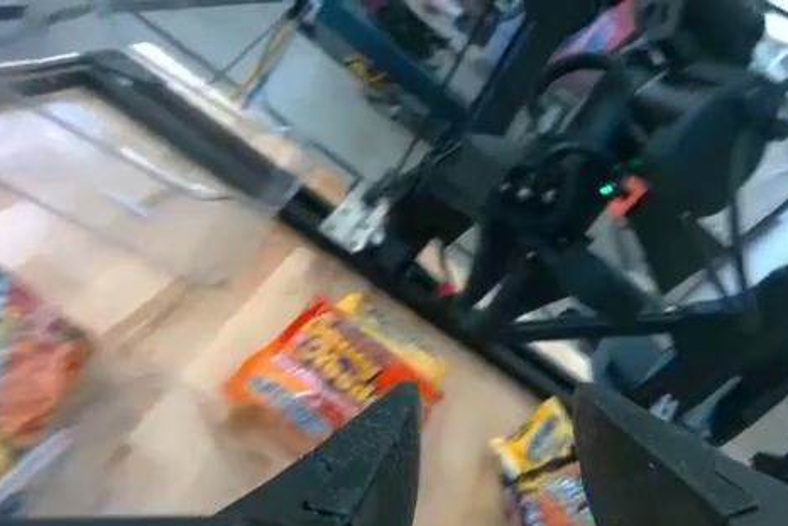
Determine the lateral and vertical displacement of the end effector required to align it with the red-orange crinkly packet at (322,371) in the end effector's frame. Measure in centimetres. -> left by 11 centimetres, then down by 13 centimetres
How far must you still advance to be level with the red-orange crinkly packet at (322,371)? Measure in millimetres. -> around 281 millimetres
